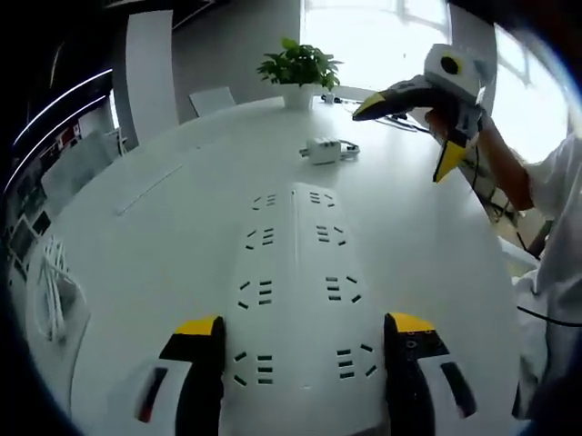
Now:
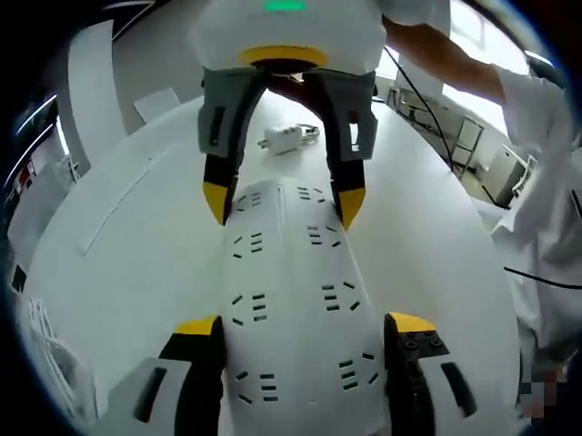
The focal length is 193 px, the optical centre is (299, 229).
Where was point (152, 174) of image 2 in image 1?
[196, 162]
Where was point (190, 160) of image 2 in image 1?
[234, 157]
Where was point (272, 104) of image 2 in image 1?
[319, 119]
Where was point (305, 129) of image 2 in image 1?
[345, 146]
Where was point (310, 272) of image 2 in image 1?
[316, 266]
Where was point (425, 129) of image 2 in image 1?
[468, 166]
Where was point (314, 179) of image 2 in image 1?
[344, 192]
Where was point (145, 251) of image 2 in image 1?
[174, 225]
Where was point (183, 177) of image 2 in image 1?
[224, 170]
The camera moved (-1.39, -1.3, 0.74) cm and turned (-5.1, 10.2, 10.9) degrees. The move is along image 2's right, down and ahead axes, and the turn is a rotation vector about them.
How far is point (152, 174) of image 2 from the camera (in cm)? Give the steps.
Same point in image 1: (196, 162)
Lens distortion: too large to triangulate
Depth by eye ≈ 25.8 cm
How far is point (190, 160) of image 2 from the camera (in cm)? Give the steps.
Same point in image 1: (234, 157)
Lens distortion: too large to triangulate
Depth by eye ≈ 27.6 cm
